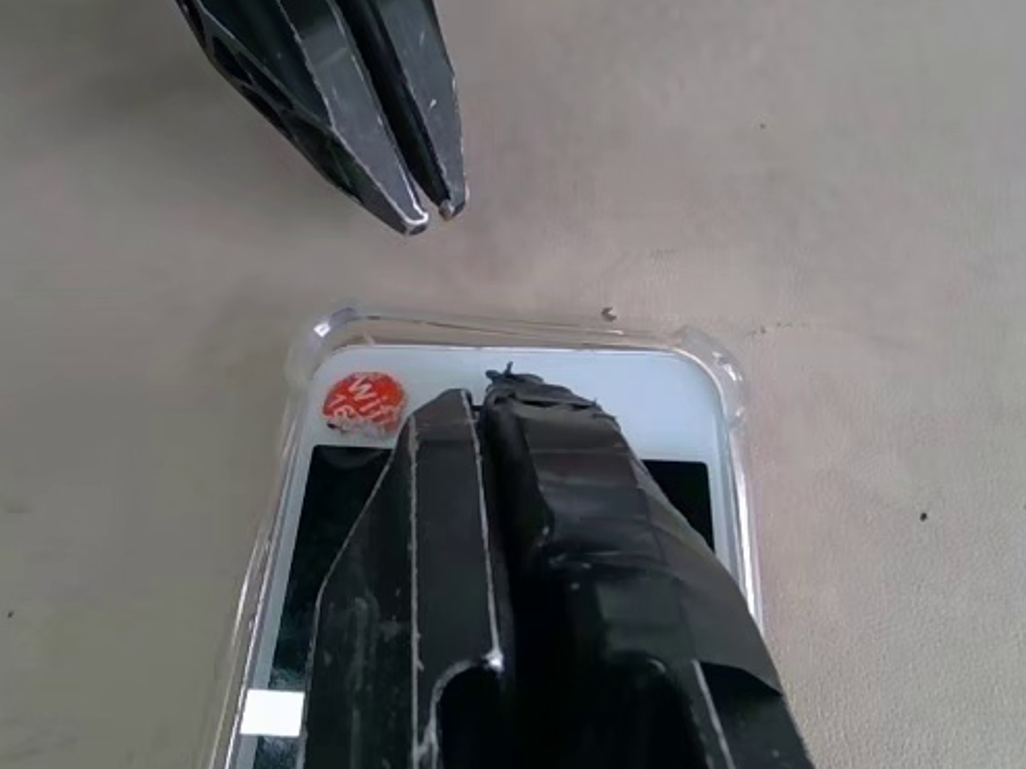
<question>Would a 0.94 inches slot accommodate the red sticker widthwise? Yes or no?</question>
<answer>yes</answer>
